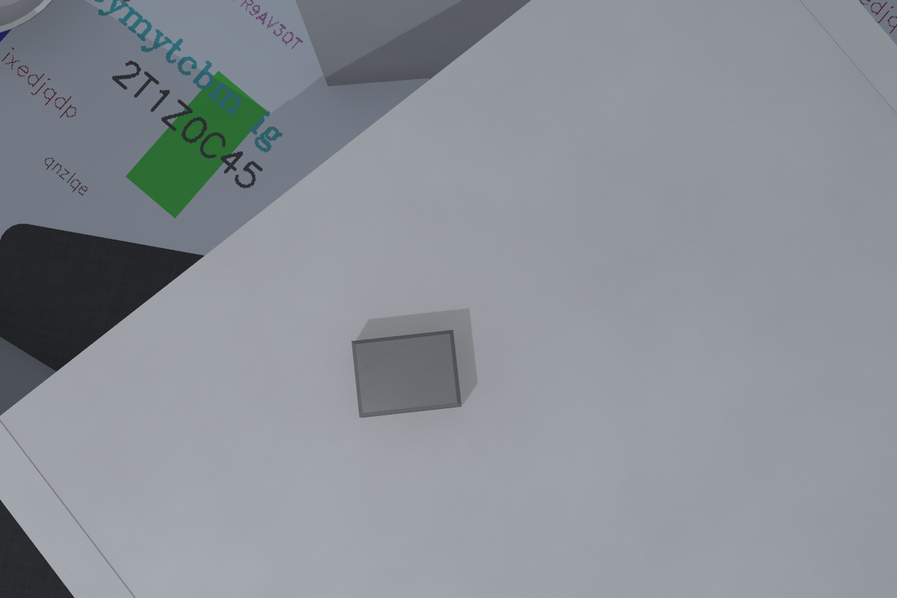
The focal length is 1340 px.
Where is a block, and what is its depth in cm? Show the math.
Location: (406, 373)
Edge pixels: (355, 379), (457, 368)
Size in the image = √((457 − 355)² + (379 − 368)²) = 103 px
Real size ≈ 3.4 cm
Distance = focal length × real size / size in the image = 1340 × 3.4 / 103 = 44.2 cm
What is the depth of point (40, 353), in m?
0.714
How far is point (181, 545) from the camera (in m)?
0.446
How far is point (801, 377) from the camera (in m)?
0.450
